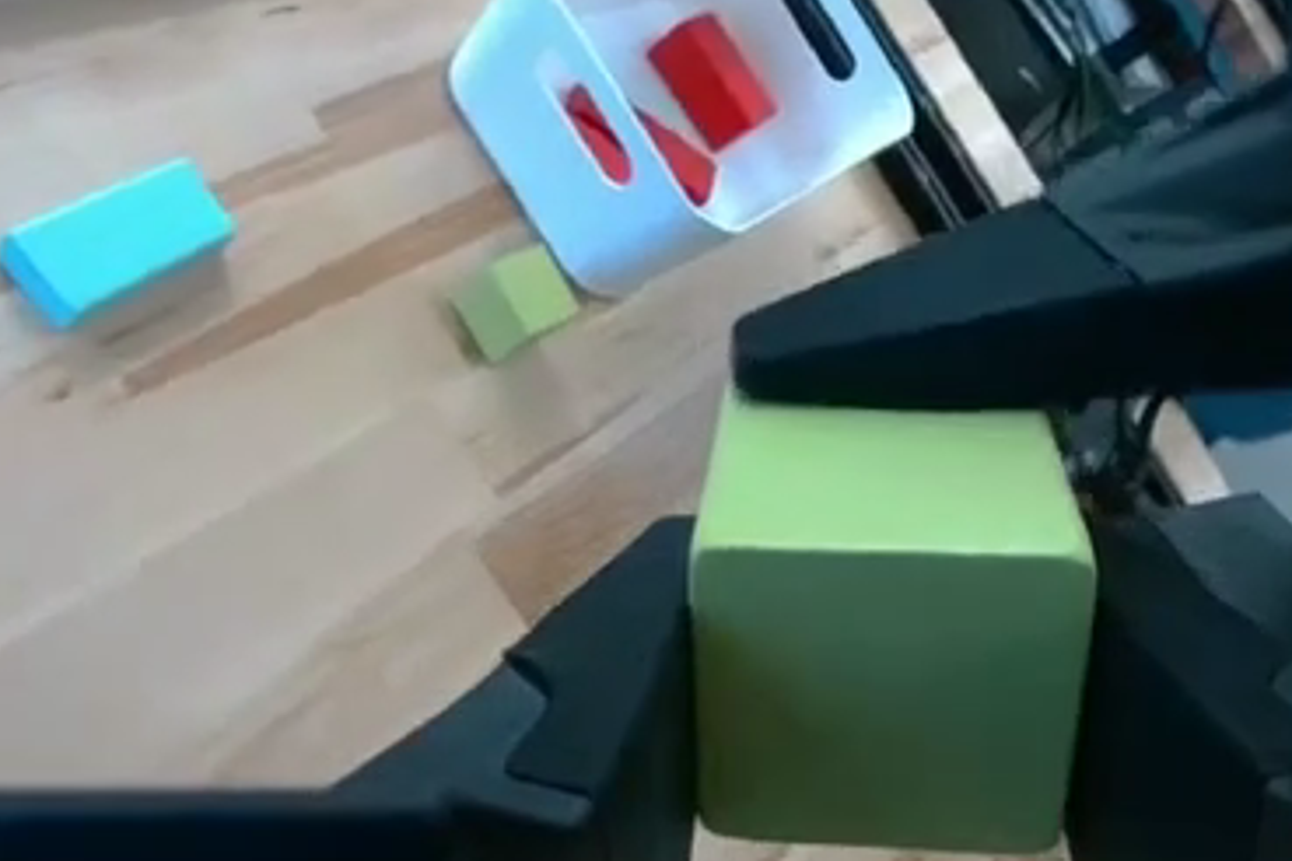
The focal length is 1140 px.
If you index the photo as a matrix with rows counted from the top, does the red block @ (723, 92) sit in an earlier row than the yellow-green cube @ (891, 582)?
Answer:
yes
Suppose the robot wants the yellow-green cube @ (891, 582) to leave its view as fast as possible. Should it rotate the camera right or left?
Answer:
left
